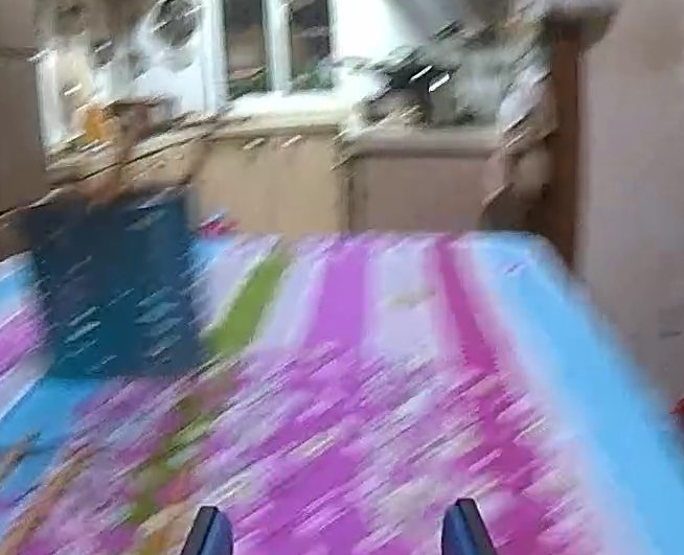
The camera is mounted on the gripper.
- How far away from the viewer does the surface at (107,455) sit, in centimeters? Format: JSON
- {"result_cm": 37}
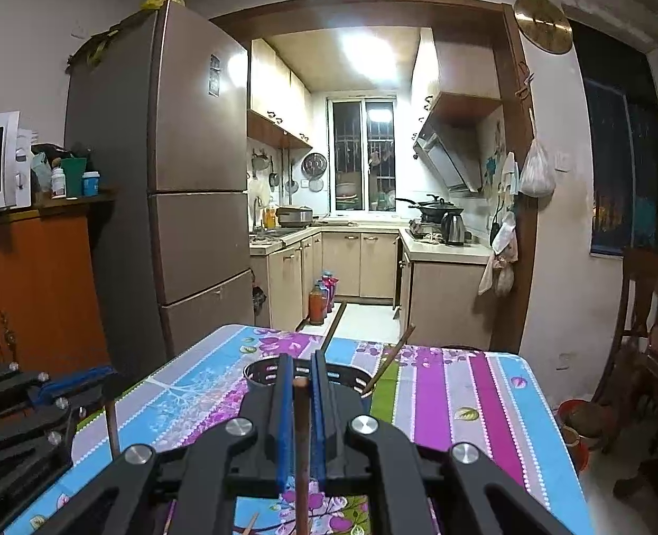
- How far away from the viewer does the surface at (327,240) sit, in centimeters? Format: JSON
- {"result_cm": 320}
